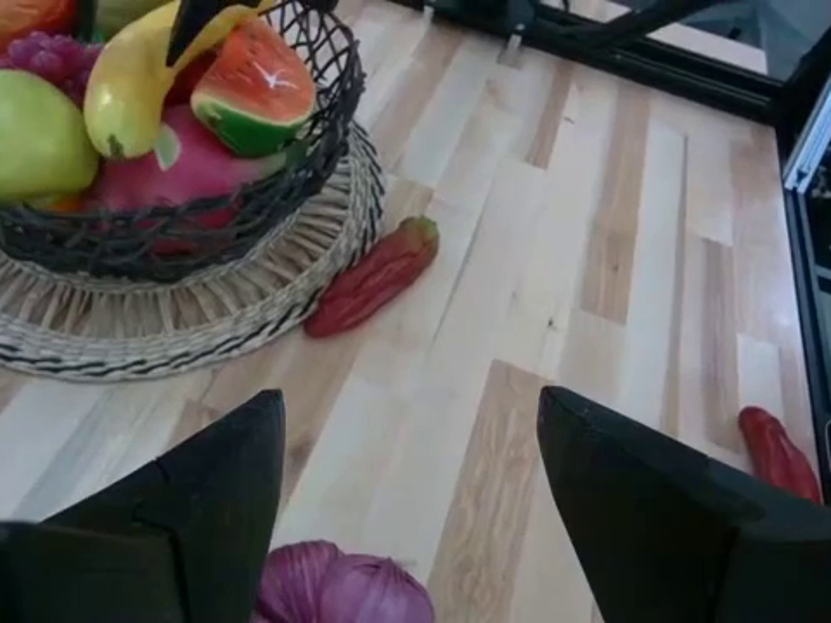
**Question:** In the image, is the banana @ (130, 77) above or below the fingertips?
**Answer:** In the image, the banana @ (130, 77) is above the fingertips.

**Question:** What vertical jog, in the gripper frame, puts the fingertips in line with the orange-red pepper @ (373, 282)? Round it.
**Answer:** The up/down offset of the orange-red pepper @ (373, 282) from the tool axis, in the end effector's frame, is 6 centimetres down.

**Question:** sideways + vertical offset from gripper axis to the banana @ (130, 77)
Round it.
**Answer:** To line the gripper up with the banana @ (130, 77) in its own frame, it should move 13 centimetres to the left and 7 centimetres up.

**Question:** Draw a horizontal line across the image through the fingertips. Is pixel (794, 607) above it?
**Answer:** No.

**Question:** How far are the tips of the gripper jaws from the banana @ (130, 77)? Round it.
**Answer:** Around 27 centimetres, I'd say.

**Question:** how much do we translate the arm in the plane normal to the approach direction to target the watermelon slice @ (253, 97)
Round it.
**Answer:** Roughly 8 centimetres to the left and 7 centimetres up.

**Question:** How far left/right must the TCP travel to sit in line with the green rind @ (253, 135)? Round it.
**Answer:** Roughly 8 centimetres to the left for the green rind @ (253, 135).

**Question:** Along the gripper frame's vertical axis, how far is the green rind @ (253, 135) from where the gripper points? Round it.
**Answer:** 4 centimetres up relative to the gripper axis.

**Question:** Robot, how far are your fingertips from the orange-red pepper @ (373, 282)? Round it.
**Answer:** It measures 29 centimetres.

